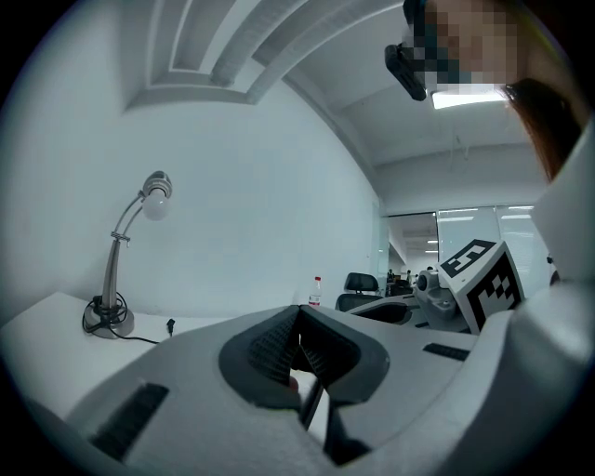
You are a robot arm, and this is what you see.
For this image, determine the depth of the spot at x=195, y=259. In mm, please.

460

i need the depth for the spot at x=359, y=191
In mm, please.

1540

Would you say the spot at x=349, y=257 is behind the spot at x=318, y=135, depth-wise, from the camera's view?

yes

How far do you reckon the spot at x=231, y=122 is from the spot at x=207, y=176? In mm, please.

325

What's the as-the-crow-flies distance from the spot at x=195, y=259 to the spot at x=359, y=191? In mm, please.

1672

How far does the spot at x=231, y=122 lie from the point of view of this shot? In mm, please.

539

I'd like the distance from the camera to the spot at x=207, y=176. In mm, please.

490

